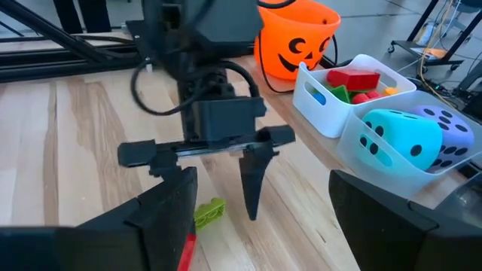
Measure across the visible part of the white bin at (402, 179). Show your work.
Actual size ≈ 17.7 cm
Edge pixels: (352, 110), (450, 169)
Apparent size = sqrt((450 - 352)^2 + (169 - 110)^2) = 114 px
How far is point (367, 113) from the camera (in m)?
0.39
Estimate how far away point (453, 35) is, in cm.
306.6
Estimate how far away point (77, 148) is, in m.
0.34
